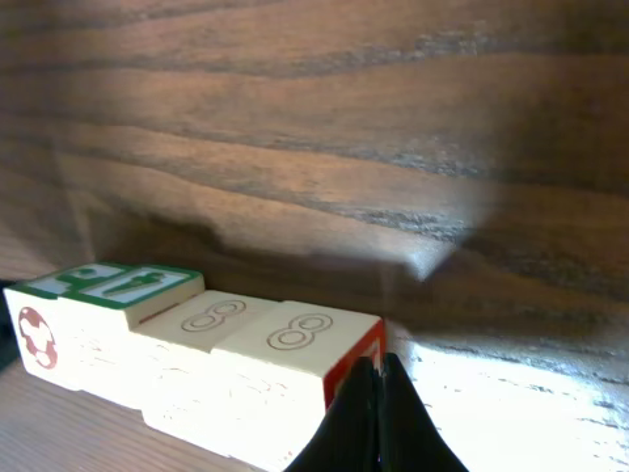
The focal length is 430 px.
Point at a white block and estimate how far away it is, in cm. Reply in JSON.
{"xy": [283, 361], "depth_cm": 9.1}
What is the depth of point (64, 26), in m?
0.14
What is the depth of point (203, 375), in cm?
10.0
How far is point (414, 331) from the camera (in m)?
0.11
